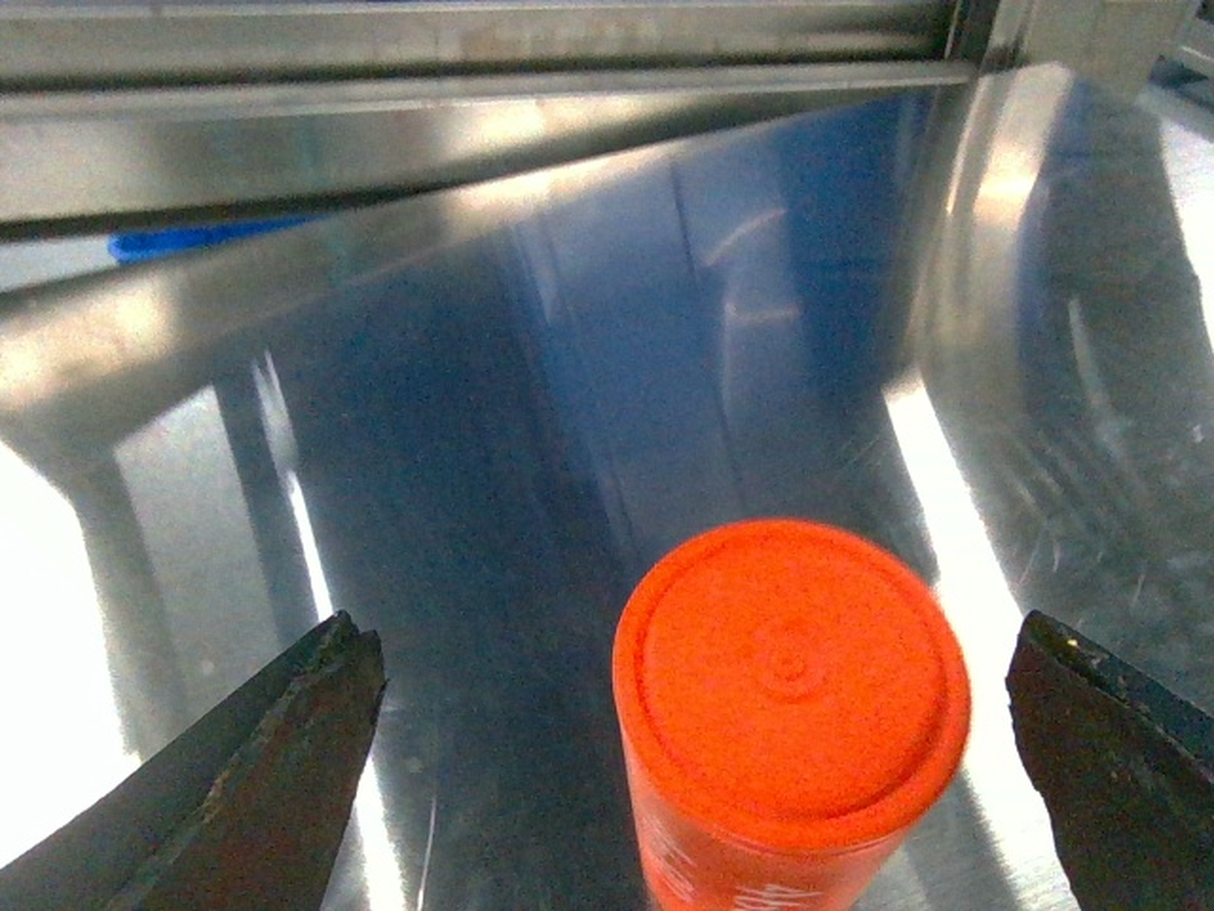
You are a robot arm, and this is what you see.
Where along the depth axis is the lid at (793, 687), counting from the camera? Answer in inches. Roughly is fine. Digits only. 4
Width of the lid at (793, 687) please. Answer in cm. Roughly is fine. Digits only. 4
